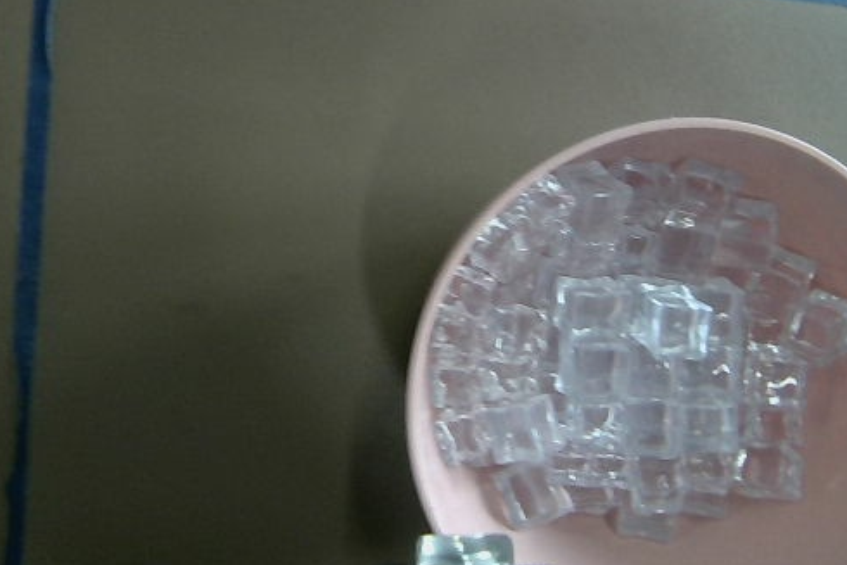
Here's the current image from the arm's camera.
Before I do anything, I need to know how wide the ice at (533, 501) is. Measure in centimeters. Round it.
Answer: 2 cm
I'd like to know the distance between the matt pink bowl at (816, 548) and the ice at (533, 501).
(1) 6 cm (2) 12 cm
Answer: (2)
